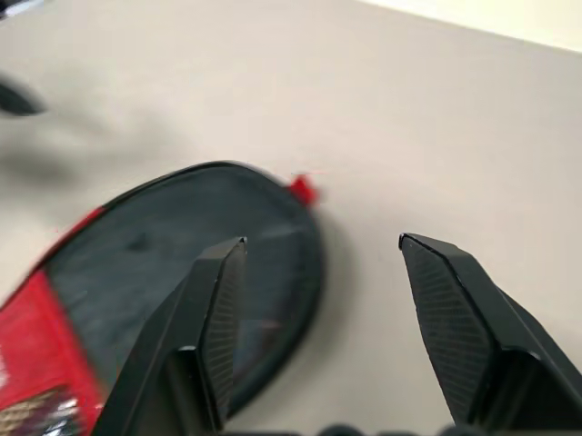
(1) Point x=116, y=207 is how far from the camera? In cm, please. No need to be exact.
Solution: 26
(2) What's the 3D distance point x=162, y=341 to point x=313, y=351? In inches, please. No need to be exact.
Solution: 6
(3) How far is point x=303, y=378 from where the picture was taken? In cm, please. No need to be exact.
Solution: 19
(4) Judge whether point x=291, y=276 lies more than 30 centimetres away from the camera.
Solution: nope
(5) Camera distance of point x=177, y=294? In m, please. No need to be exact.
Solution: 0.07
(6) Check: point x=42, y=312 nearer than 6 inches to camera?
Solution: nope
